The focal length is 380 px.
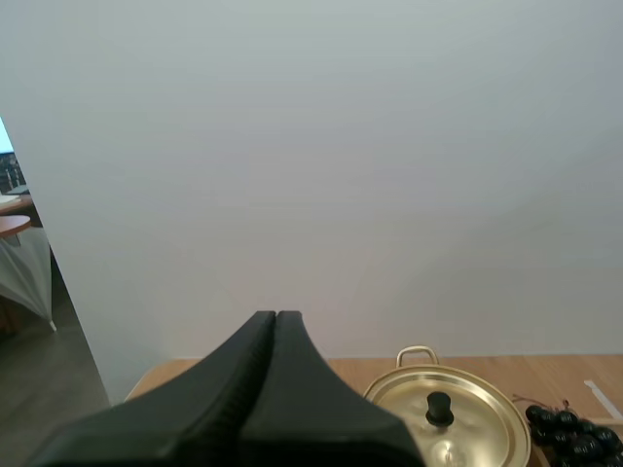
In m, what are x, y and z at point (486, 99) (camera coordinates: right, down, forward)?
(0.206, -0.164, 0.462)

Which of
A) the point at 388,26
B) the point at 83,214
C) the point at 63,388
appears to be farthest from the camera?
the point at 63,388

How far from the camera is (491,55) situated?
1.461 feet

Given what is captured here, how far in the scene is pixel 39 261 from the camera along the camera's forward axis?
1.947m

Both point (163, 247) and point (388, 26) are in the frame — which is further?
point (163, 247)

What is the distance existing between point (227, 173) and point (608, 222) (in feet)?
1.703

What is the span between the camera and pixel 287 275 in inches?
22.45

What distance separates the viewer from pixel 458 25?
437 mm

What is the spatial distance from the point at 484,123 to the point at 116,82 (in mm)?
476

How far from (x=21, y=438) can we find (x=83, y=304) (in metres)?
1.110

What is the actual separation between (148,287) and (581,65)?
0.666 metres

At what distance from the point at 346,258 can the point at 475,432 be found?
269 millimetres

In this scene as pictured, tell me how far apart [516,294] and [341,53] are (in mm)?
414

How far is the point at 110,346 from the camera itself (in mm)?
648

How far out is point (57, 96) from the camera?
503 mm

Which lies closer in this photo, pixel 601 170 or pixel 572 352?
pixel 601 170

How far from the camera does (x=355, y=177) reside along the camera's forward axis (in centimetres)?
50.9

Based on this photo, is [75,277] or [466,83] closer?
[466,83]

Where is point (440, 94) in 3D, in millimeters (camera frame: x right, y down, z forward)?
(150, -170, 465)

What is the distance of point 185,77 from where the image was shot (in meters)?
0.480

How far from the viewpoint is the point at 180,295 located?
599 mm

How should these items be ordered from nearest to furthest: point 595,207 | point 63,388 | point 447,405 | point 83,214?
point 447,405 < point 595,207 < point 83,214 < point 63,388

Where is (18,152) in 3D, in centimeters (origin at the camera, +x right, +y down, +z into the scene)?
(-42.7, -11.4, 53.3)
